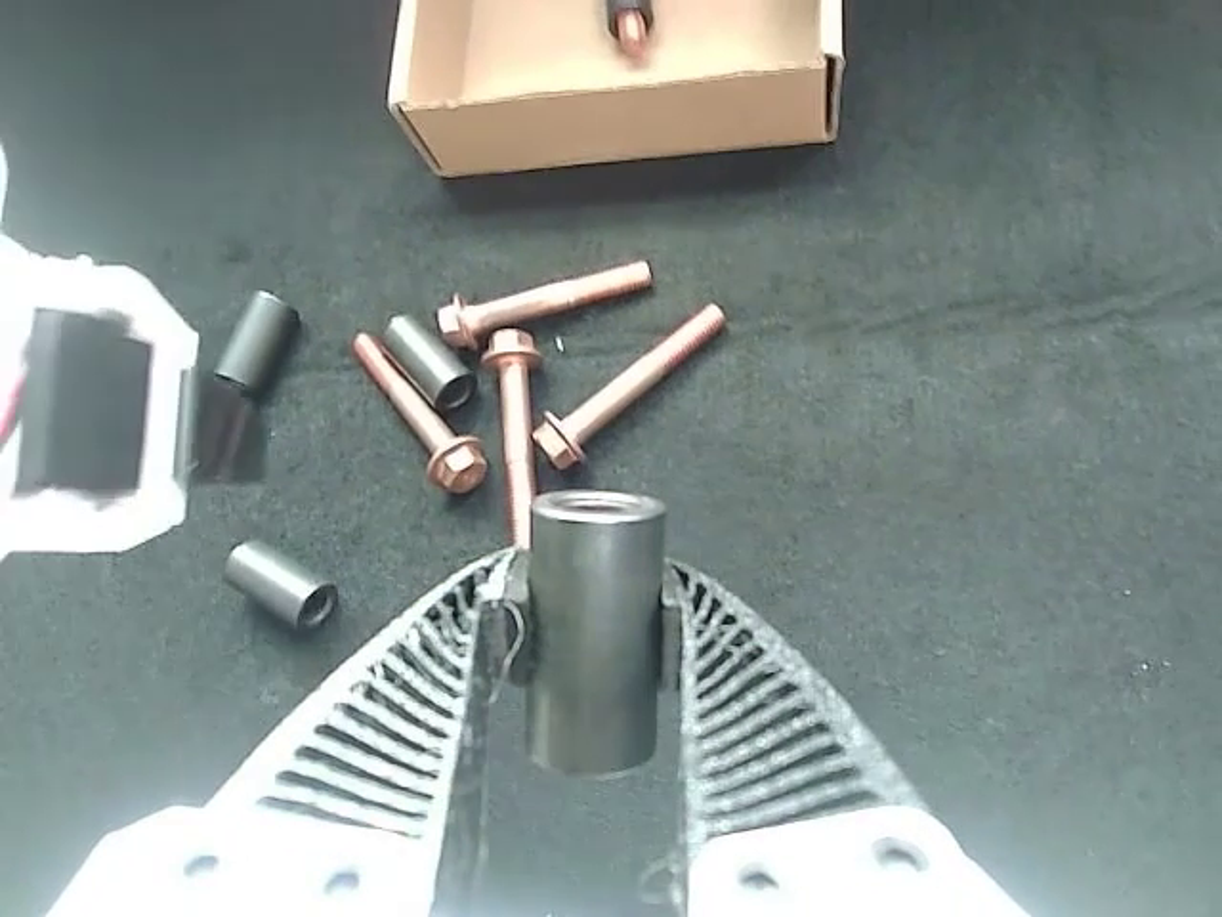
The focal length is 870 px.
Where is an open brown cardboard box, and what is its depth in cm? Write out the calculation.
Pixel: (611, 117)
Opposite edges: (388, 88), (841, 88)
Span in the image = 841 - 388 = 453 px
Actual span ~ 15.7 cm
Depth = focal length * actual span / span in the image = 870 * 15.7 / 453 = 30.2 cm
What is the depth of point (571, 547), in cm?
11.7
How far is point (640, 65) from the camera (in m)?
0.343
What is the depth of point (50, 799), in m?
0.310
